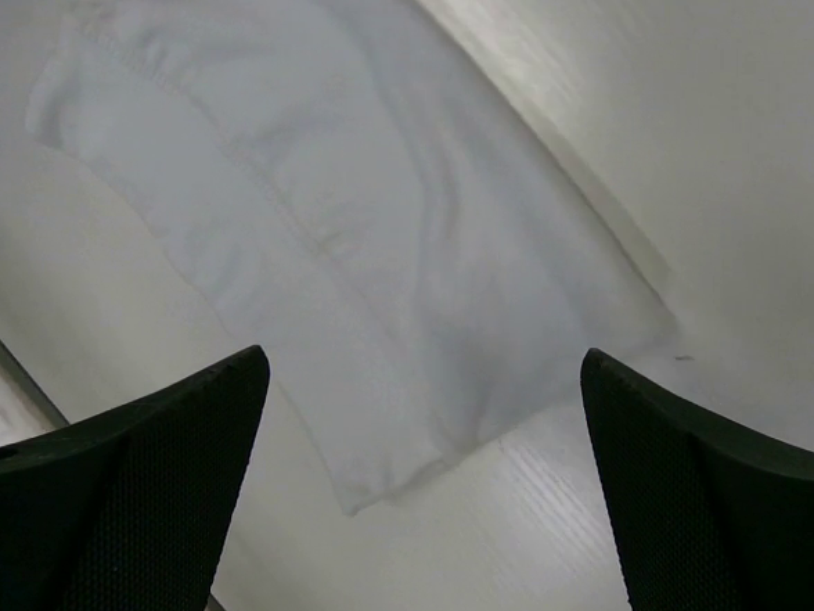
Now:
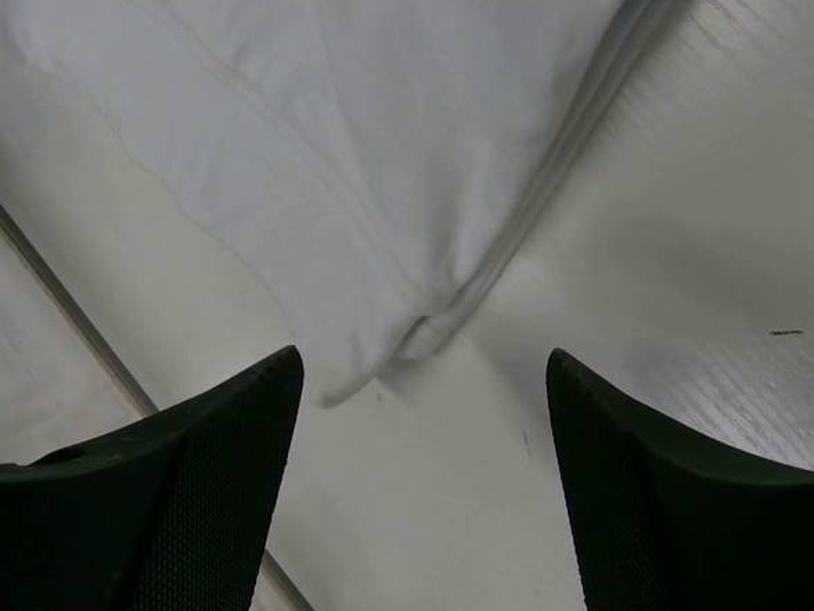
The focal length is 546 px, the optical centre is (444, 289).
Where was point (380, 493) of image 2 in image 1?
[351, 497]
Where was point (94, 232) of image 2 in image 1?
[48, 251]
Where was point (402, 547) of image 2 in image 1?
[365, 545]
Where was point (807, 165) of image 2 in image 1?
[697, 257]
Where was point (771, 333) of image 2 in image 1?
[672, 354]
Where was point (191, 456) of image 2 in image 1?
on the gripper
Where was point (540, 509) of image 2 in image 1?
[502, 491]
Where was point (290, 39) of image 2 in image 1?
[344, 122]
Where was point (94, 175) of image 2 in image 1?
[69, 197]
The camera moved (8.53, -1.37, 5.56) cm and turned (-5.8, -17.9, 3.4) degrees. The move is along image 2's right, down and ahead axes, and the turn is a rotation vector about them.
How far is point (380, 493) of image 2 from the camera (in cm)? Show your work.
Match in image 1: (351, 497)
Lens distortion: small
Without the rotation = (351, 497) rotated by (5.8, 17.9, -3.4) degrees = (534, 435)
Parallax in x = 534 - 380 = 154 px
Pixels from centre = 534 - 444 = 90 px
Depth = (focal length * move right - pixels from centre * move ahead) / parallax = (546 * 8.53 - 90 * 5.56) / 154 = (4657.38 - 500.4) / 154 = 4156.98 / 154 = 27.0 cm
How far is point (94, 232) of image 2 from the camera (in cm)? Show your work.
Match in image 1: (48, 251)
Lens distortion: small
Without the rotation = (48, 251) rotated by (5.8, 17.9, -3.4) degrees = (261, 220)
Parallax in x = 261 - 94 = 167 px
Pixels from centre = 261 - 444 = -183 px
Depth = (focal length * move right - pixels from centre * move ahead) / parallax = (546 * 8.53 - (-183) * 5.56) / 167 = (4657.38 - (-1017.48)) / 167 = 5674.86 / 167 = 34.0 cm
